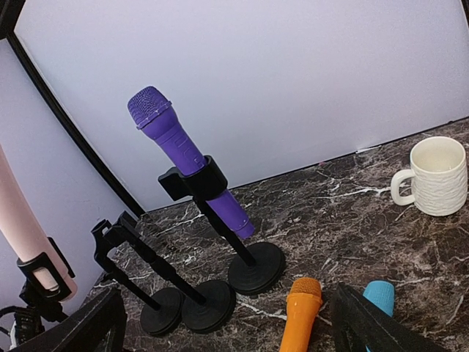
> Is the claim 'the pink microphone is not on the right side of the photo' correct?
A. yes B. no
A
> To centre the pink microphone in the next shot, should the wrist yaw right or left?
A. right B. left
B
